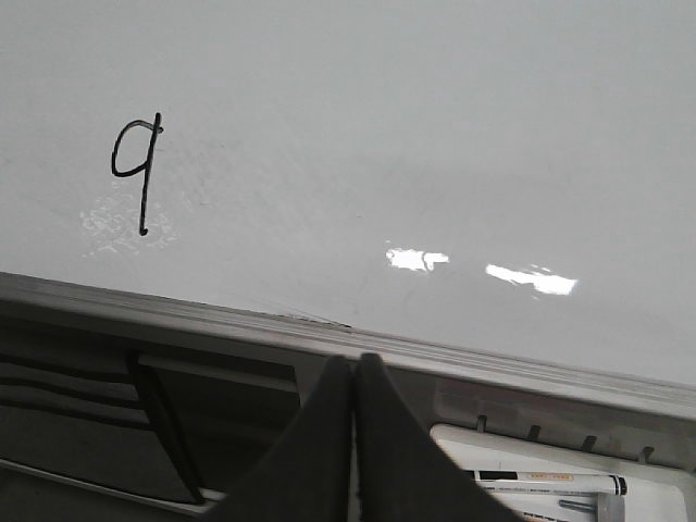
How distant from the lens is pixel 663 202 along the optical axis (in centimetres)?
28.7

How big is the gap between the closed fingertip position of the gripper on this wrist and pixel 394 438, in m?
0.04

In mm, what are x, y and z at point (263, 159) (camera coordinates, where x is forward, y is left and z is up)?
(335, 56, 57)

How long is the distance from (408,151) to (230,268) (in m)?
0.14

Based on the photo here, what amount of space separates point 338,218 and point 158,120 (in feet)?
0.45

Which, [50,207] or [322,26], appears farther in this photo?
[50,207]

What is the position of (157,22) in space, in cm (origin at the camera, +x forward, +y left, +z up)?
(34.6, 12.6, 14.7)

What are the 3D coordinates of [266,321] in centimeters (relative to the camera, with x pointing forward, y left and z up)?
(33.8, 5.4, -4.6)

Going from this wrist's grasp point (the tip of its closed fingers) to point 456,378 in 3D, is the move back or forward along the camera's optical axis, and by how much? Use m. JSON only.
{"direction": "forward", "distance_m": 0.193}

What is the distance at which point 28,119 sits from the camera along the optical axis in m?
0.37

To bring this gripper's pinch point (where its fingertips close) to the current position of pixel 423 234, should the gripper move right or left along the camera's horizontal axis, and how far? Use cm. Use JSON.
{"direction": "right", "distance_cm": 4.2}

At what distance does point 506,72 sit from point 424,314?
14.6cm

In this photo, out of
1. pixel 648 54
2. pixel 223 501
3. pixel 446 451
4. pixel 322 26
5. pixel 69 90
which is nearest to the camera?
pixel 223 501

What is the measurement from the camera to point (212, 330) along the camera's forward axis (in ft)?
1.12

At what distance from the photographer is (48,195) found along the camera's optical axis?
370 mm

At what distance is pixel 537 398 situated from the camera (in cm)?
30.8

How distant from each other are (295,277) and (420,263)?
0.259 ft

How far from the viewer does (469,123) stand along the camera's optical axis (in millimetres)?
306

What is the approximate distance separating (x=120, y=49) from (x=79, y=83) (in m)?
0.04

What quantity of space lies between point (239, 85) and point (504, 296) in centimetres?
20.7

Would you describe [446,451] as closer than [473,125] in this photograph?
No

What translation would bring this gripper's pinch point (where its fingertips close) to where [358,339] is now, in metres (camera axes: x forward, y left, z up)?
(0.208, -0.003, -0.023)

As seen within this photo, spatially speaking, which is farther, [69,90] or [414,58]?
[69,90]

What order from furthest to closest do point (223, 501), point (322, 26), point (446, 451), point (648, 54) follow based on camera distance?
point (446, 451)
point (322, 26)
point (648, 54)
point (223, 501)

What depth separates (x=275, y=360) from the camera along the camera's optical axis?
0.36 meters

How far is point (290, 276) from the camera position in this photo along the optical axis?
33.5 centimetres

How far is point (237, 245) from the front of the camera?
342 mm
